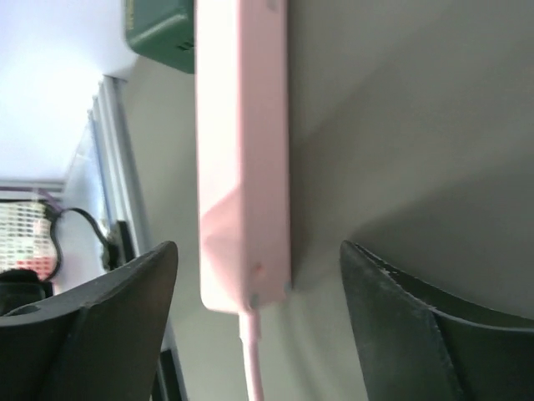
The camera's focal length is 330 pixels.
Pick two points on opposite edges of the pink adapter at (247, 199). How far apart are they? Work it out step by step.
Physical size ≈ 4.4 cm
Endpoints: (199, 200), (288, 199)
Size in the image = √((288 − 199)² + (200 − 199)²) = 89 px
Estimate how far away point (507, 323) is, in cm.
6.3
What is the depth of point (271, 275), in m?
0.15
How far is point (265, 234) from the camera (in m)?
0.15
